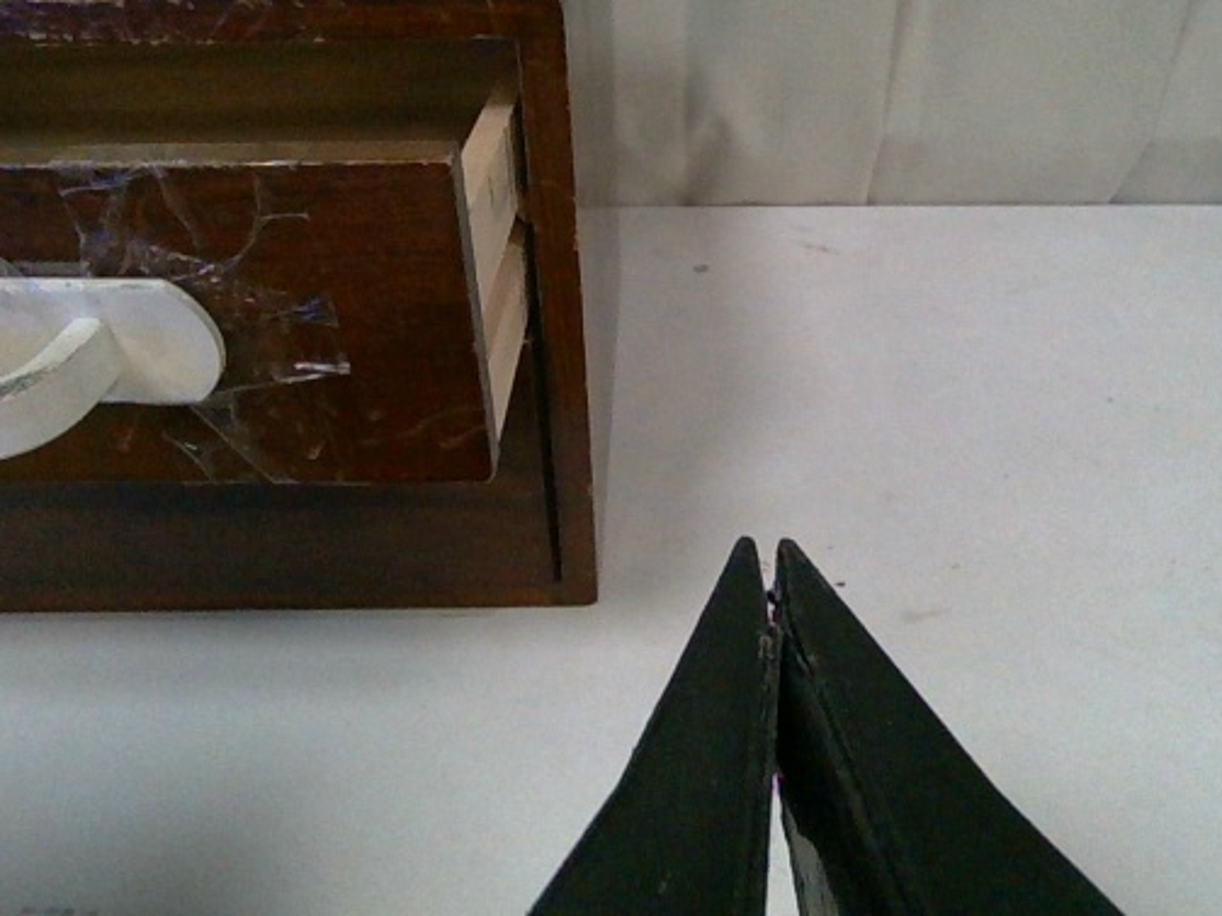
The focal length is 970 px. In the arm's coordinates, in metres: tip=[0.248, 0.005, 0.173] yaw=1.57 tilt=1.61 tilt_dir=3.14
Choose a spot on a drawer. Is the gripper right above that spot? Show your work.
Drawer: at (372, 309)
Spot straight below the gripper: below the picture
Gap right in the picture ≈ -0.068 m
Gap up in the picture ≈ 0.100 m
Picture right, in the arm's axes = (cos(yaw), sin(yaw)) = (cos(1.57), sin(1.57)) = (0.001, 1.000)
Picture up, in the arm's axes = (-sin(yaw), cos(yaw)) = (-1.000, 0.001)
Move = gap right × picture right + gap up × picture up = -0.068 × (0.001, 1.000) + 0.100 × (-1.000, 0.001) = (-0.100, -0.068) m
New position = tip + move = (0.248, 0.005) + (-0.100, -0.068) = (0.148, -0.063) m
Distance to move = √((-0.100)² + (-0.068)²) = 0.121 m
Lined up (within 0.02 m)? 0.121 ≥ 0.02, so no
